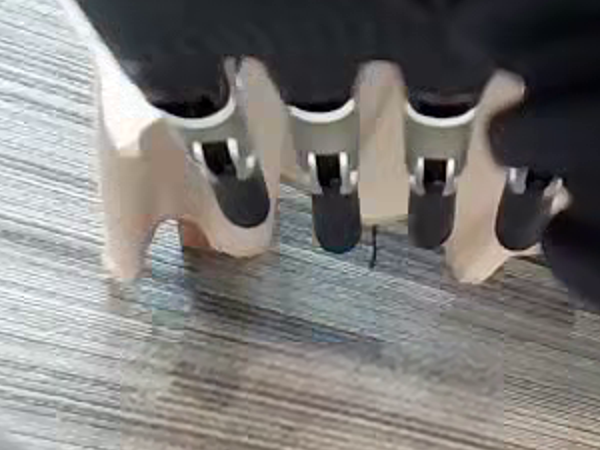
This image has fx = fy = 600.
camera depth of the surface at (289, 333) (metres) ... 0.515
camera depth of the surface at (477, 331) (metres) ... 0.532
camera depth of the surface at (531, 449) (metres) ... 0.490
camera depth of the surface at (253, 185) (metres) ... 0.162
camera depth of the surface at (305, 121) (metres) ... 0.140
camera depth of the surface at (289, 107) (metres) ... 0.136
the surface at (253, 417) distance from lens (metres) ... 0.482
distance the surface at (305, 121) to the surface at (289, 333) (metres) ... 0.392
